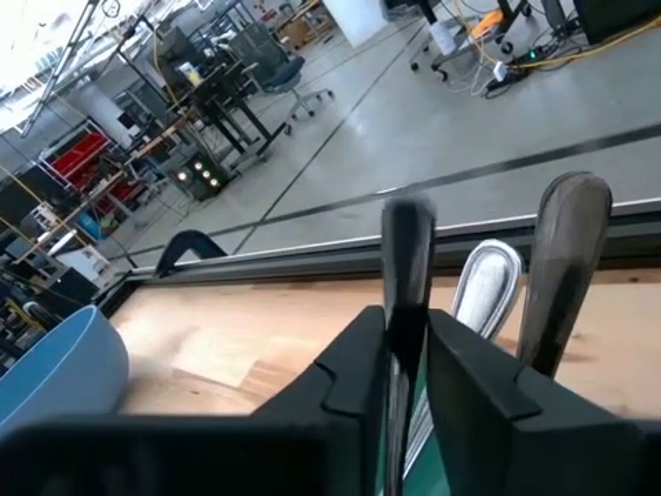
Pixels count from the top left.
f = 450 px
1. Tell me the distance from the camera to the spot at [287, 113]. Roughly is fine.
About 17 ft.
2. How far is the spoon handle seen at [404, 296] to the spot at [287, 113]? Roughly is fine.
About 18 ft.
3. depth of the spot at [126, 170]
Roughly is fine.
About 17 ft.
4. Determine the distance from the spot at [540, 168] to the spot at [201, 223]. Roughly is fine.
About 11 ft.
